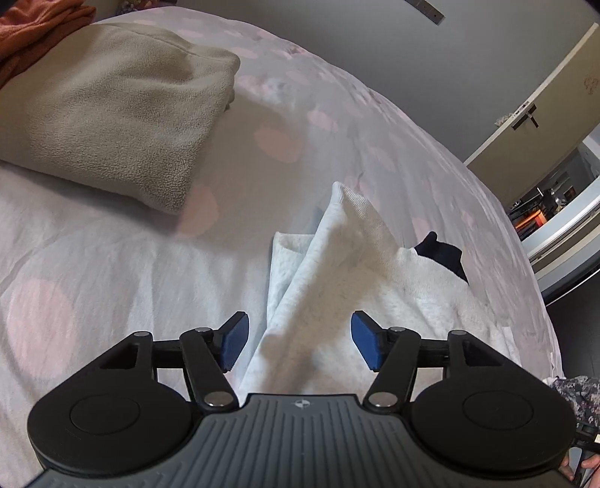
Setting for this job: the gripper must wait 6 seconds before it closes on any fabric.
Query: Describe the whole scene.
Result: A black gripper with blue pads on its fingers points at a whitish piece of fabric lying on a pale sheet with pink dots. A folded beige fabric item and some orange cloth lie at the upper left. A grey wall and a door with a dark handle are in the background.
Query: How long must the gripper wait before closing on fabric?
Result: It must wait 6 seconds.
Query: is the spot at (140, 404) closer than 20mm to the camera
Result: nope
Query: Tell me the distance from the viewpoint to the folded beige fleece seen at (113, 105). Measure in mm.
Result: 193mm
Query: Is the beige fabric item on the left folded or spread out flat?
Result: Folded
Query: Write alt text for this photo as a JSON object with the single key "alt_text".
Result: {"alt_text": "A black gripper with blue finger pads in front of a whitish garment on a pink-dotted sheet, with a beige fabric item nearby"}
